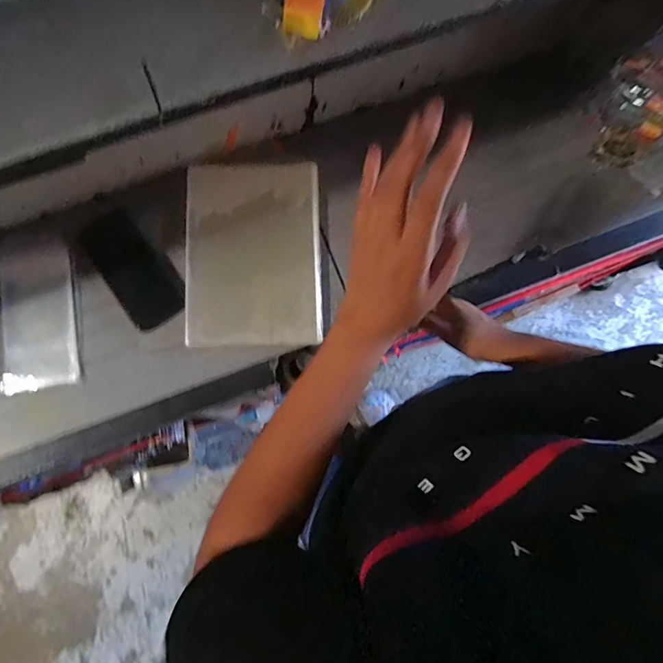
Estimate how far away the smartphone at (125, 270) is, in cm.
56.3
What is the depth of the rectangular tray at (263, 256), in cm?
58.1
